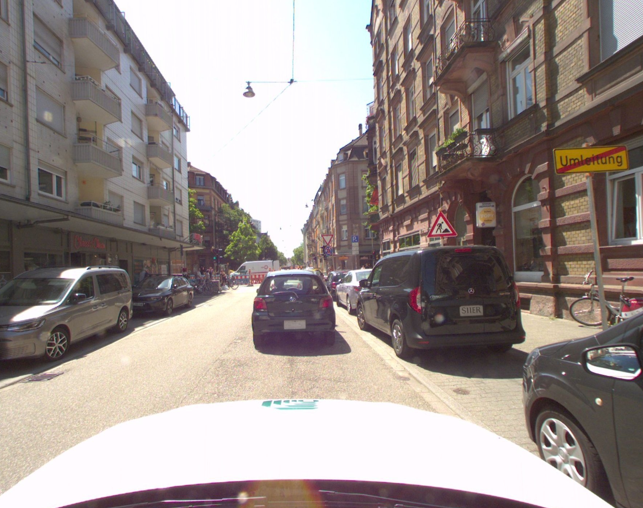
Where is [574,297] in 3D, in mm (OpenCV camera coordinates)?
(1569, 277, 2378)

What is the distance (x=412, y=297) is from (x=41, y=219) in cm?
1300

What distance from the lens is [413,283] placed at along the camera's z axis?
5.93 metres

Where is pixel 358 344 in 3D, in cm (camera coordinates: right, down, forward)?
(68, 175, 696)

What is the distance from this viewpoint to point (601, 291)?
220cm

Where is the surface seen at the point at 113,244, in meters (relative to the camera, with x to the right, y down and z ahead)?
(-11.56, -0.51, 18.35)

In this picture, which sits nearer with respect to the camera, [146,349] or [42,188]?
[146,349]

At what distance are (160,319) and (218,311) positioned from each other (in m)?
2.39

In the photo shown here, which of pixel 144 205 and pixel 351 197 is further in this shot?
pixel 351 197

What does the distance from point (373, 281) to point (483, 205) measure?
6.14m

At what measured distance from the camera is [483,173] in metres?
11.9

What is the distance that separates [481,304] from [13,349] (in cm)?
830

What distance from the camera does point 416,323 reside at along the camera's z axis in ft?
19.0

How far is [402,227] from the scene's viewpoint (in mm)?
21364

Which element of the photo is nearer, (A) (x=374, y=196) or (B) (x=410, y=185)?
(B) (x=410, y=185)

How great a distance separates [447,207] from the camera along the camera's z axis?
15158 millimetres

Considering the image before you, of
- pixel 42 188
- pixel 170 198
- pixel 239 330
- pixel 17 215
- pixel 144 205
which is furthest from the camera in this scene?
pixel 170 198

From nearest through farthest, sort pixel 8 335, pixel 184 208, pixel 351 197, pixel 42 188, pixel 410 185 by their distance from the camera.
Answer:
pixel 8 335 → pixel 42 188 → pixel 410 185 → pixel 184 208 → pixel 351 197

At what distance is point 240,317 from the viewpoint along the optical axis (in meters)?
11.3

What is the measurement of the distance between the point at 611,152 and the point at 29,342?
1221cm

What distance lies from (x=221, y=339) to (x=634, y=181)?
28.6 feet

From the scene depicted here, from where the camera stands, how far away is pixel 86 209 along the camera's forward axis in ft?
54.7

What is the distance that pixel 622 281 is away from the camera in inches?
81.1
